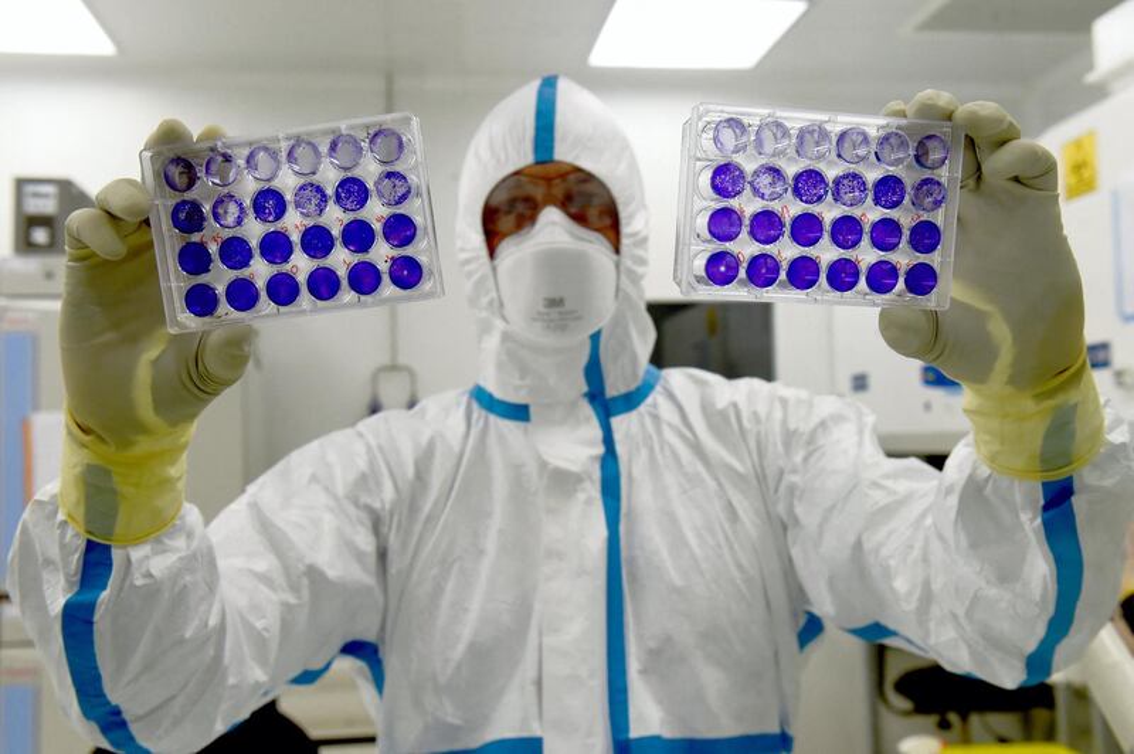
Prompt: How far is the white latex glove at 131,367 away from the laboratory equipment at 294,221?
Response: It comes to 6 inches.

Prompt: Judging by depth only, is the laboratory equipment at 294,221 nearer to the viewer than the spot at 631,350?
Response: yes

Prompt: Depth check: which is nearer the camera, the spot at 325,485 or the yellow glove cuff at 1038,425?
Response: The yellow glove cuff at 1038,425.

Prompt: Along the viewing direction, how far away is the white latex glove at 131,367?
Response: The depth is 28 inches.

